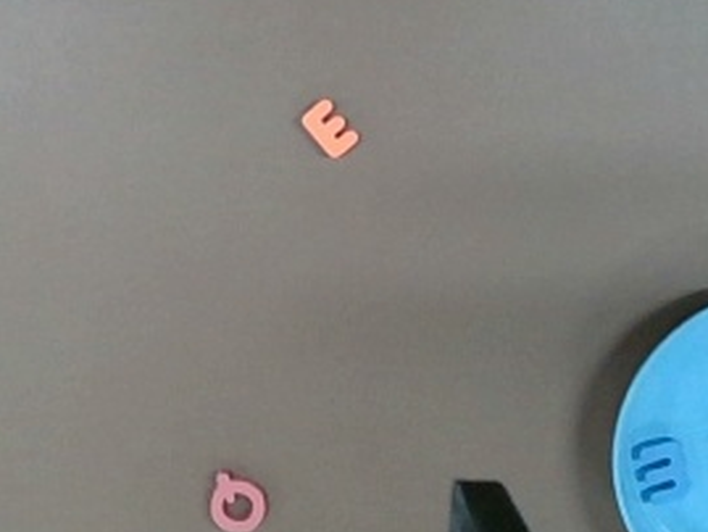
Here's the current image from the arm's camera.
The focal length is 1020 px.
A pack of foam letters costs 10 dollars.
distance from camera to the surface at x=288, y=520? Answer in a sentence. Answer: Looking through the camera, the surface at x=288, y=520 is about 641 mm away.
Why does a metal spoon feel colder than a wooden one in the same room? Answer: Metal conducts heat away from your hand faster than wood does.
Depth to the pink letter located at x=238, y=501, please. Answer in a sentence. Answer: The camera sees the pink letter located at x=238, y=501 at a depth of 631 mm.
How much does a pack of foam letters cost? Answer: 10 dollars
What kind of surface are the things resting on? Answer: A plain grey-brown flat surface
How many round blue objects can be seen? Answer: There is one round blue object, partly in view.
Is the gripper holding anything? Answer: No, the gripper doesn't appear to be holding anything.
